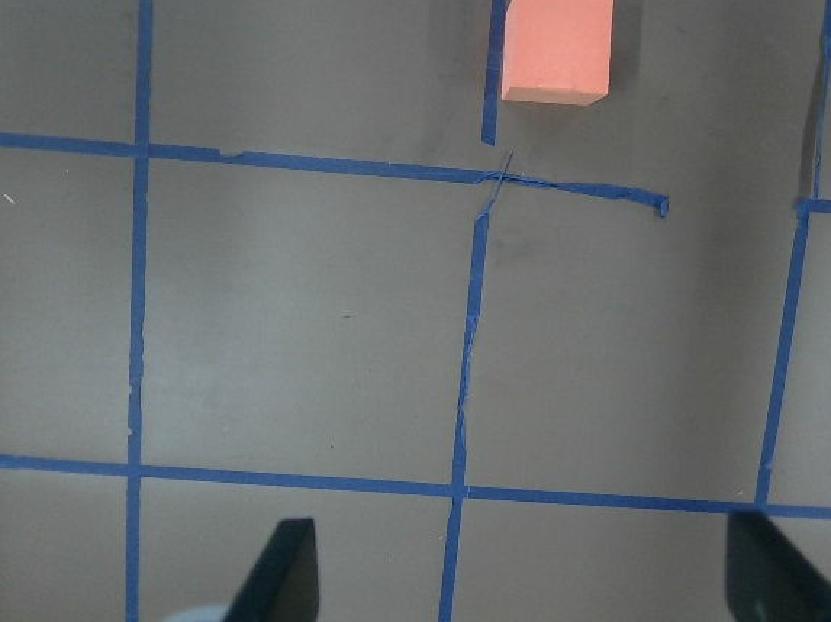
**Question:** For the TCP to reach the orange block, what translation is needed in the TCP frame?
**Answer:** About 42 mm right, 188 mm up and 278 mm forward.

